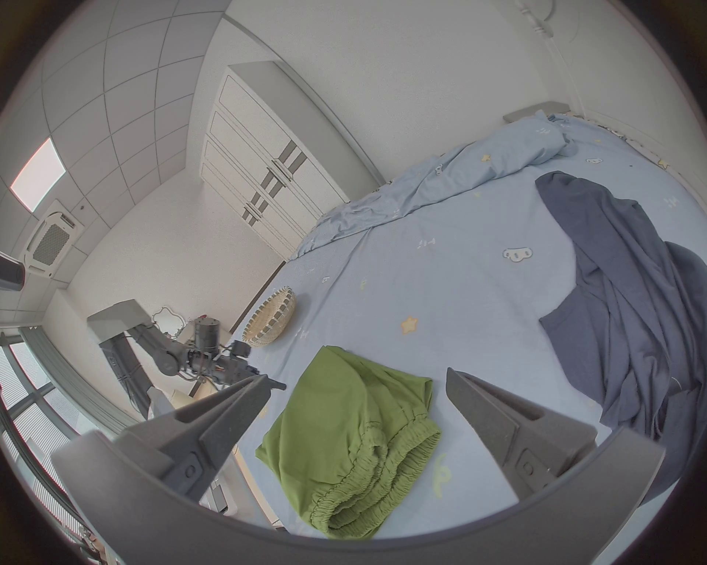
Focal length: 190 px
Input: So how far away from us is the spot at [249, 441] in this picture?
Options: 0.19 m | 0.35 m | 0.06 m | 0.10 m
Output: 0.35 m
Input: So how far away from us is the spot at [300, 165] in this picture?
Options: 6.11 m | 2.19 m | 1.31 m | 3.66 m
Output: 1.31 m
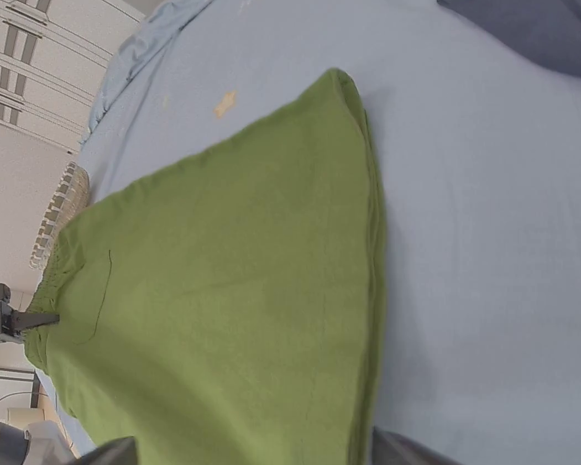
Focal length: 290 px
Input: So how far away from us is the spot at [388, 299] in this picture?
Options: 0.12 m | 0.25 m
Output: 0.12 m
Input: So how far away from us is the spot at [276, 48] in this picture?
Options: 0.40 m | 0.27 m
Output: 0.27 m
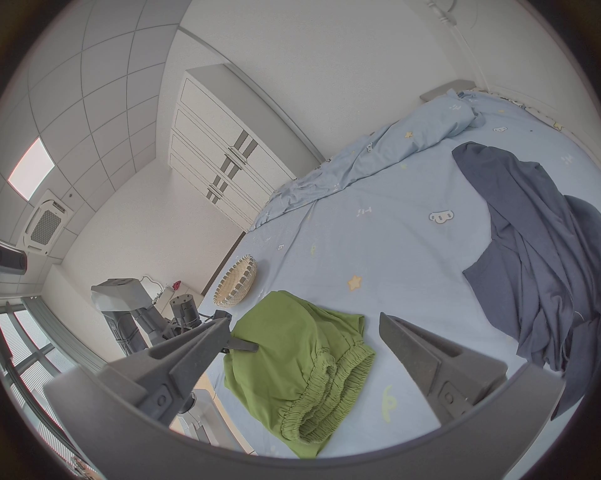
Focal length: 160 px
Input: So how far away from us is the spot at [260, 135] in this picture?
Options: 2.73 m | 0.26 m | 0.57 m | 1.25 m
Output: 1.25 m
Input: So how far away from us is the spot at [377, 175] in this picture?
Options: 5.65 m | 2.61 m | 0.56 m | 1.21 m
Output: 0.56 m
